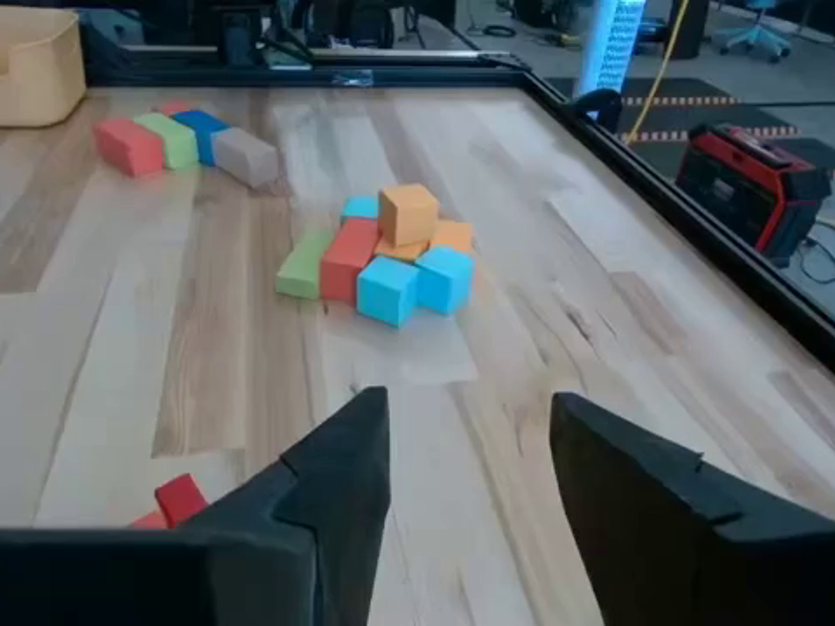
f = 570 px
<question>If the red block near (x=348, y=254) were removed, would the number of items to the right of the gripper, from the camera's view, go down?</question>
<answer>No</answer>
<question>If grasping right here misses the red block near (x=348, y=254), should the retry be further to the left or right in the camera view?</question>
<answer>Left</answer>
